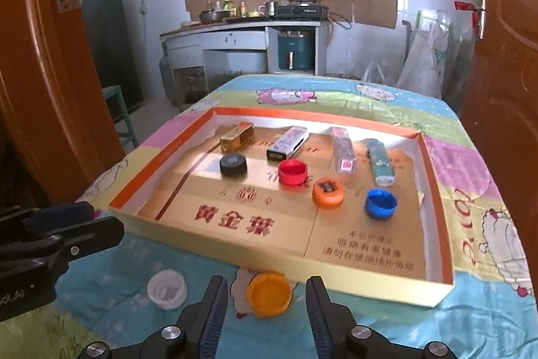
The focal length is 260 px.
The breadth of the red cap near x=293, y=171 is about 3.1 cm.
The physical width of the orange cap near x=269, y=292 comes out to 3.0 cm.
The orange cap near x=269, y=292 has a depth from the camera of 17.6 cm.
Of the black cap near x=232, y=165 and the blue cap near x=379, y=201, the one with the larger depth is the black cap.
The estimated width of the orange disc near x=328, y=190 is 3.0 cm.
The nearer to the camera, of the orange disc near x=328, y=190 and the red cap near x=293, y=171, is the orange disc.
